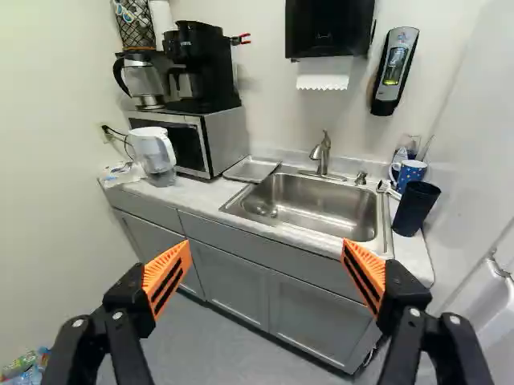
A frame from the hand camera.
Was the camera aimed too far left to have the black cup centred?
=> Yes.
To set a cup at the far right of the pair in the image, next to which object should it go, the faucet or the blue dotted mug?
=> The blue dotted mug.
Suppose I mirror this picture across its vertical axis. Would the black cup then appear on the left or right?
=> Left.
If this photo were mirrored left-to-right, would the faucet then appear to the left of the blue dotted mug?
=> No.
